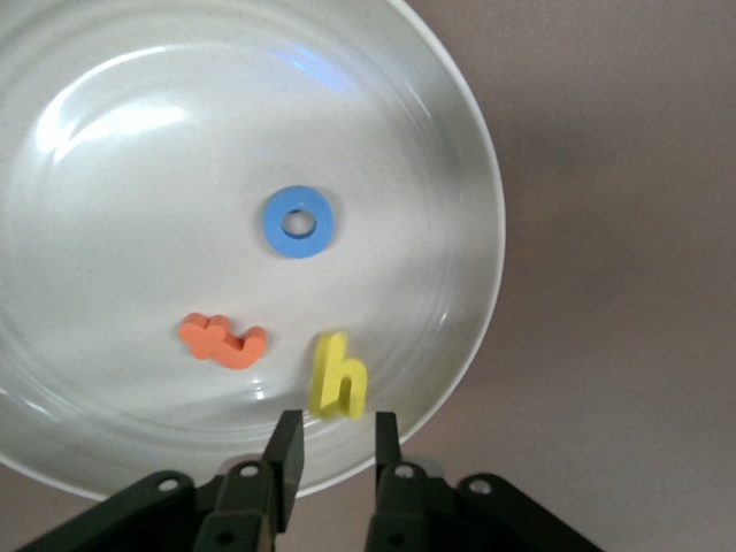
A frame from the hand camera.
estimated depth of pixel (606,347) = 8.1 inches
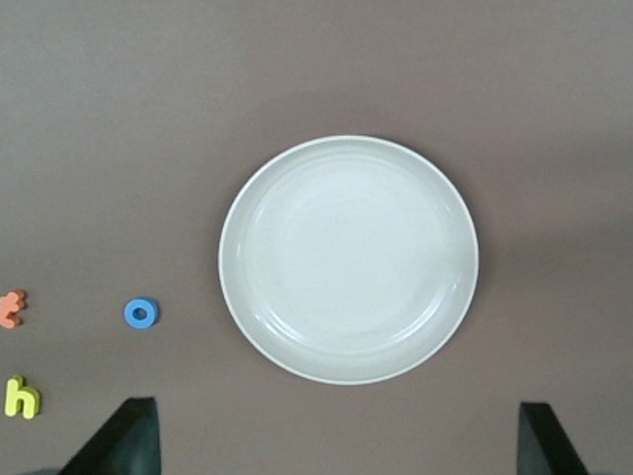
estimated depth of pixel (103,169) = 19.4 inches
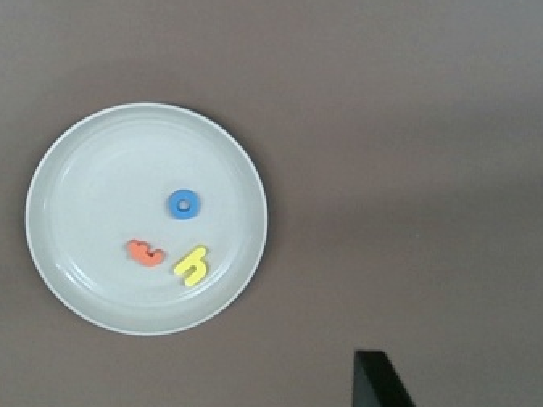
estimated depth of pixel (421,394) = 23.8 inches
